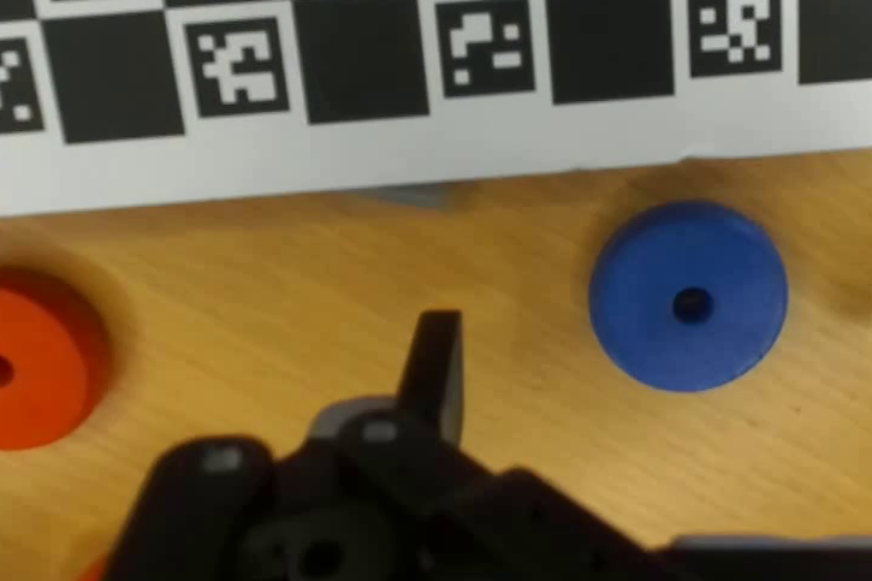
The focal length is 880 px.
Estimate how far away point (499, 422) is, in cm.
18.6
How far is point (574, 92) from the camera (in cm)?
14.3
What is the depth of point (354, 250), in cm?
17.3
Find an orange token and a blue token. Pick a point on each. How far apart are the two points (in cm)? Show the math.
Orange token: at (5, 341), depth ≈ 16.5 cm
Blue token: at (689, 280), depth ≈ 16.6 cm
Gap across the image ≈ 12.9 cm
Depth gap = 16.6 − 16.5 = 0.1 cm
Straight-line distance = √(gap across the image² + depth gap²) = √(12.9² + 0.1²) = 12.9 cm
